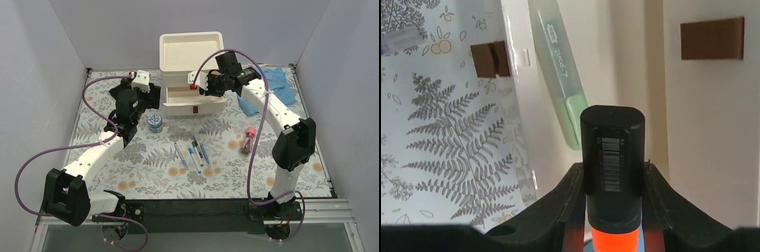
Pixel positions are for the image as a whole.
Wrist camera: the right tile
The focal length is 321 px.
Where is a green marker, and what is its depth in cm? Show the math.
Location: (557, 53)
Endpoints: (544, 74), (576, 65)
Size in pixels = sqrt((576 - 544)^2 + (74 - 65)^2) = 33 px
Physical size: about 2.4 cm
Distance = focal length * physical size / size in pixels = 321 * 2.4 / 33 = 23.3 cm
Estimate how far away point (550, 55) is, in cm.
22.6
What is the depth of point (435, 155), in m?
0.292
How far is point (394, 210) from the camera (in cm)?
28.4
